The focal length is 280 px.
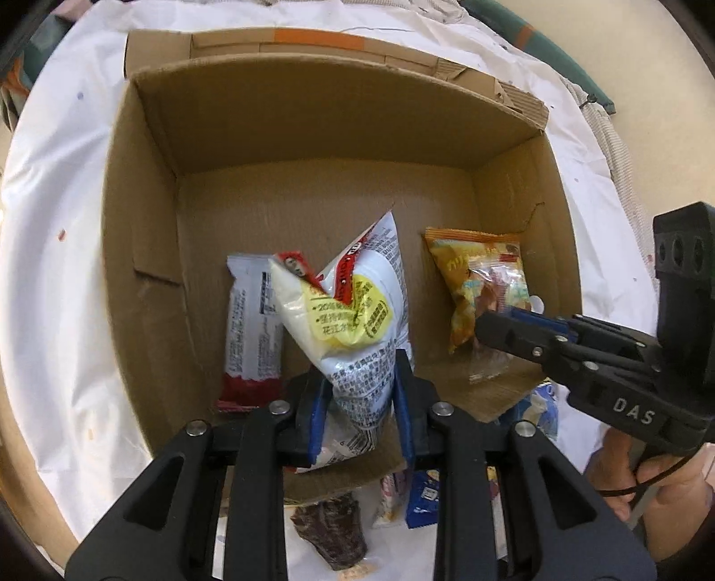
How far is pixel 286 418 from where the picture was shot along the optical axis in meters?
0.071

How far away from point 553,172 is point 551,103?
0.562m

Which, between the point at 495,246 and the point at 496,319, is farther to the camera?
the point at 495,246

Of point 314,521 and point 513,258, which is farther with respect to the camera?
point 513,258

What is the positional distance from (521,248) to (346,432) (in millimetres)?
216

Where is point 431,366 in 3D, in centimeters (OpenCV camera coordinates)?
(5.6, 6.3, 20.4)

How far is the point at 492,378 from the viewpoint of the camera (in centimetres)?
15.9

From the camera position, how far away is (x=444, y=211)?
0.776 feet

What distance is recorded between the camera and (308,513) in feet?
0.444

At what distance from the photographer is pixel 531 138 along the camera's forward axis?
17.7 centimetres

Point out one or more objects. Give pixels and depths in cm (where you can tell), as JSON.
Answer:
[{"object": "dark brown packet", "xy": [333, 532]}, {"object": "blue packet", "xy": [422, 496], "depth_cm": 14.2}, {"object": "open cardboard box", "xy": [148, 188], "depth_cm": 9.7}]

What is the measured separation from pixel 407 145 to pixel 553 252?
149 millimetres

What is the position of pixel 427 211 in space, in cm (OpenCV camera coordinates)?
(6.0, -6.5, 22.9)

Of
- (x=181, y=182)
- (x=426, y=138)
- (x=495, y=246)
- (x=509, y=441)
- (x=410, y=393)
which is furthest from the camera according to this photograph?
(x=495, y=246)

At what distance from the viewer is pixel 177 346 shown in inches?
4.82

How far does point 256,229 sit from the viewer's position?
17.5 cm

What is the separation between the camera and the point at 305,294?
0.258ft

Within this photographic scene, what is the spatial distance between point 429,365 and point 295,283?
0.159m
